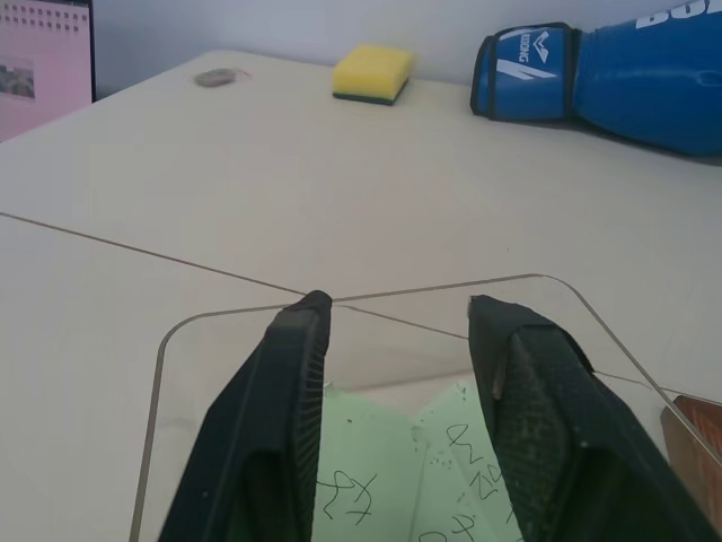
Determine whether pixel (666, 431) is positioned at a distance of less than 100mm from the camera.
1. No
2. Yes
1
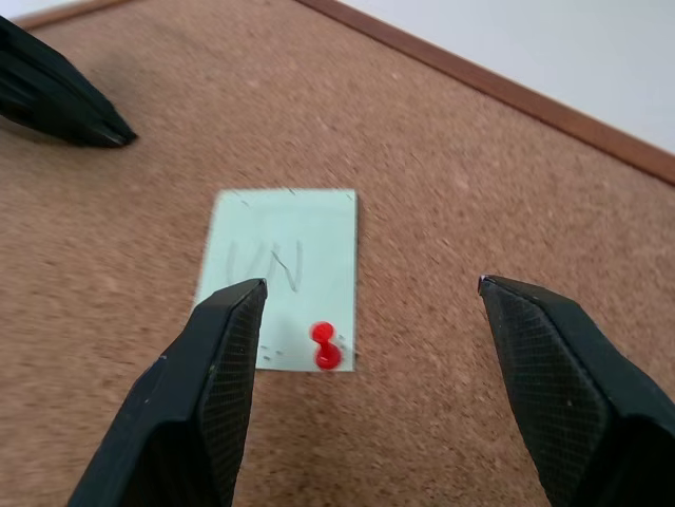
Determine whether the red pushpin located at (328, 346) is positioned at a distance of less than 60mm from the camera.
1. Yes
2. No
2
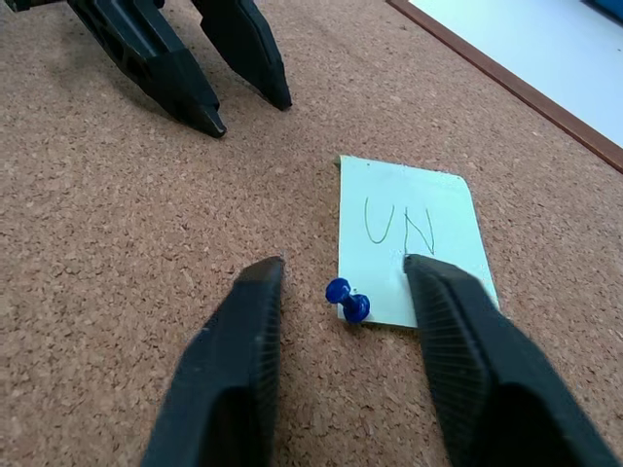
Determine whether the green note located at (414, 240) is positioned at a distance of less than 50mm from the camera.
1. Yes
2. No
2
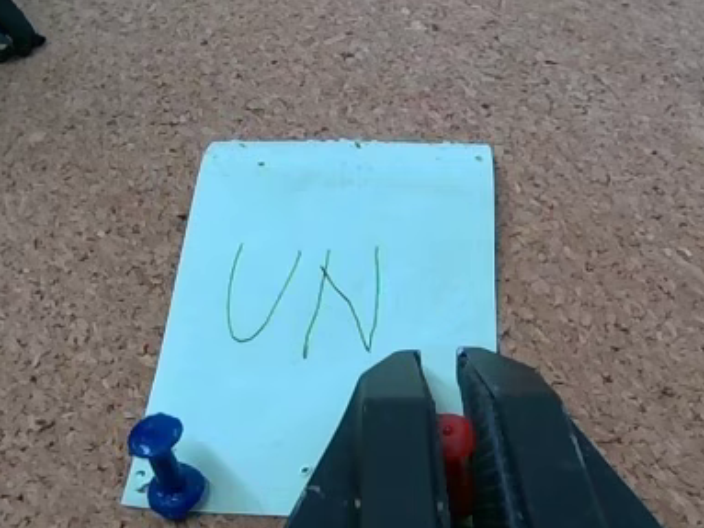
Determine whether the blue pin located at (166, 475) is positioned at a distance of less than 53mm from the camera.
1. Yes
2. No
2
